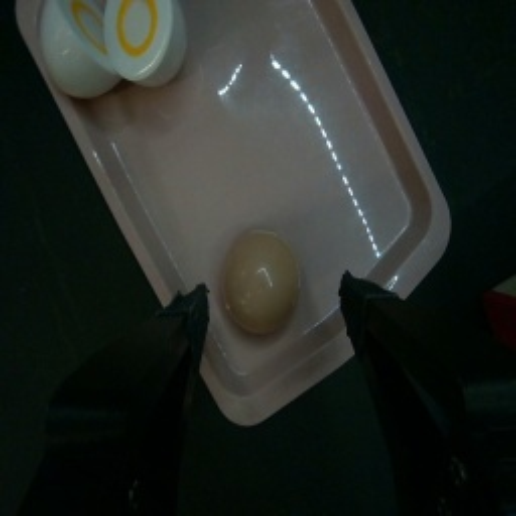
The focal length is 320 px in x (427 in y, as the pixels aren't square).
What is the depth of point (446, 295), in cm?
18.5
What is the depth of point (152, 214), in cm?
18.3
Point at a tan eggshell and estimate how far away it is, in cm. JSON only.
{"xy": [259, 279], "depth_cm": 16.1}
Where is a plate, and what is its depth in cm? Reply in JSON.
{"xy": [242, 142], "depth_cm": 18.3}
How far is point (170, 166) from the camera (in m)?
0.183
